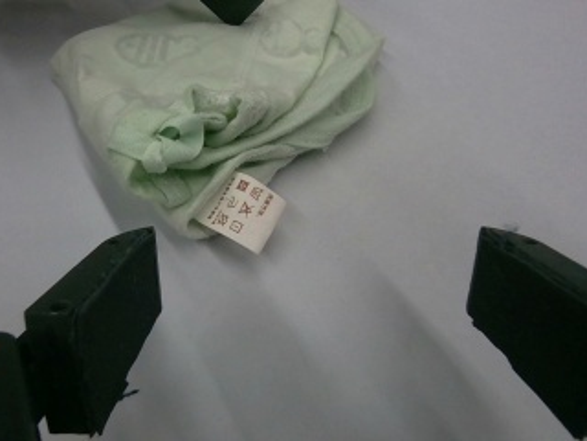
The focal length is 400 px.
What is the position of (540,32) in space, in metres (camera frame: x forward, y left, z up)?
(0.213, -0.129, 0.099)

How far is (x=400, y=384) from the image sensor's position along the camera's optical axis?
0.110 m

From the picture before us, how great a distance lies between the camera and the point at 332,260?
0.430 ft

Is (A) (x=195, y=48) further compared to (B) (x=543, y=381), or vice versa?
(A) (x=195, y=48)

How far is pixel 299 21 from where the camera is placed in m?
0.187

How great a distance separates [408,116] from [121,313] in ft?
0.463

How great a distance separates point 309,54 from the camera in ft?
0.609

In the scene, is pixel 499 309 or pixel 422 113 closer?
pixel 499 309

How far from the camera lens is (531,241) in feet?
0.282

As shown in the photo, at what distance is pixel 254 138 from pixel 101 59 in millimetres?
67

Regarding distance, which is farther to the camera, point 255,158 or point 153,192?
point 255,158

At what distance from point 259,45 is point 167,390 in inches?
5.67

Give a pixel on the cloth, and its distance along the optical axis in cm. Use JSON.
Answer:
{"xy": [230, 90], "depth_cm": 14.7}

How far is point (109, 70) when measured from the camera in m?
0.148

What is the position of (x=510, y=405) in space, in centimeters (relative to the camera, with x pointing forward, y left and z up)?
(10.8, -5.8, -4.9)

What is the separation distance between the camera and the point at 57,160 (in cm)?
15.8

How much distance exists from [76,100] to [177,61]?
0.135ft

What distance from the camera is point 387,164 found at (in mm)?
155
